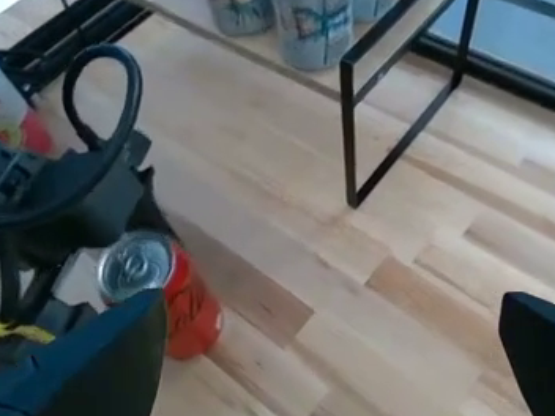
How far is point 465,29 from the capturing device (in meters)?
0.50

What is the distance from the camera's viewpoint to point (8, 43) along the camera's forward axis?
704 millimetres

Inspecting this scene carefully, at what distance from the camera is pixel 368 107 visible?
55.6 centimetres

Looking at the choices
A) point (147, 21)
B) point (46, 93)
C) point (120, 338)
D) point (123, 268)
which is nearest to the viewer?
point (120, 338)

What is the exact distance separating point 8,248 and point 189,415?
0.644ft

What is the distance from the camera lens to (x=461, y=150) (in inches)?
20.01

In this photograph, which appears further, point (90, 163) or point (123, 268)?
point (123, 268)

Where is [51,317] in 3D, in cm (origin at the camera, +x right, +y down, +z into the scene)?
(-13.1, 6.4, 30.0)

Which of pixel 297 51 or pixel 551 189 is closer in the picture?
pixel 297 51

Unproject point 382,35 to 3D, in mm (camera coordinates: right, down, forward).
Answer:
(73, -119, 353)

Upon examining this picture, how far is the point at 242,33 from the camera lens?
1.373ft

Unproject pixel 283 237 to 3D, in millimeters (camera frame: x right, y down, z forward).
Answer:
(6, 28, 483)

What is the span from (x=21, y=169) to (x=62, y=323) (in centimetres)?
9.3

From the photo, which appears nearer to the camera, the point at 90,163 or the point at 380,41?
the point at 90,163

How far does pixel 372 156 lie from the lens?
20.49 inches

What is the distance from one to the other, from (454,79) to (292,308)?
1.017 feet

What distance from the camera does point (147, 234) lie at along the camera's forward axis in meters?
0.35

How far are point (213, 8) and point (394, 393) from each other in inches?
13.20

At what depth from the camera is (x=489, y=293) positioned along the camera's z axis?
42.4 centimetres

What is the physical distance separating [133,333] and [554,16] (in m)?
2.13

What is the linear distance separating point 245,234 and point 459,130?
0.803 feet

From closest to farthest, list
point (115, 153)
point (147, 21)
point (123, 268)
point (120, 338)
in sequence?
point (120, 338) < point (115, 153) < point (123, 268) < point (147, 21)

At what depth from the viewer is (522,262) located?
0.43m
